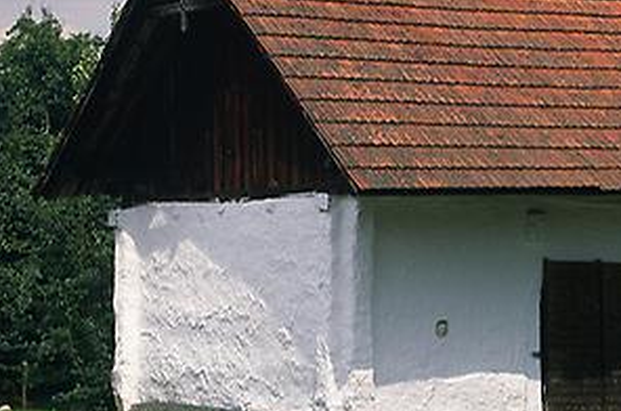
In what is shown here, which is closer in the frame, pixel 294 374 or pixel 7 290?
pixel 294 374

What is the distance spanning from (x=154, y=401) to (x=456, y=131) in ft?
17.8

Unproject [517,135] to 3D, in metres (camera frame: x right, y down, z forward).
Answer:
(2.06, -0.70, 18.27)

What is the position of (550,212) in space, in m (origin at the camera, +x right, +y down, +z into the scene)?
(2.49, 0.08, 18.96)

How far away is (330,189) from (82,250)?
2266cm

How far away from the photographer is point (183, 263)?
20.6 m

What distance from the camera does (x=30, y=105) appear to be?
140 feet

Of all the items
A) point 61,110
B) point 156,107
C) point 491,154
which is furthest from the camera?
point 61,110

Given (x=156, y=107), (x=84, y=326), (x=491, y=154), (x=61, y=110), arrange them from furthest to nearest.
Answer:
(x=61, y=110)
(x=84, y=326)
(x=156, y=107)
(x=491, y=154)

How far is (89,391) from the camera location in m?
22.6

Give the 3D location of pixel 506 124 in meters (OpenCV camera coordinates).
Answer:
(1.97, -0.81, 18.35)

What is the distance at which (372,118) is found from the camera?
1763 cm

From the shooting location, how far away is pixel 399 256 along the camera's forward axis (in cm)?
1810

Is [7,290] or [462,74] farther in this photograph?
[7,290]

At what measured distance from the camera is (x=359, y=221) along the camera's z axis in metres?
17.8

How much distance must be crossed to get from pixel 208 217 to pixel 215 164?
1.90 ft

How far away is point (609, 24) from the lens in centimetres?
2085

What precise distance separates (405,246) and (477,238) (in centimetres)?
84

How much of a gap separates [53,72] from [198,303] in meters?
23.6

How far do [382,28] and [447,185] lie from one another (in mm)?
2600

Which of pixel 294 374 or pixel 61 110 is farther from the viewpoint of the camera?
pixel 61 110

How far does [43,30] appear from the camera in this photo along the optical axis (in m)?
43.4

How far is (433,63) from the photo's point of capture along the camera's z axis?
18881 mm
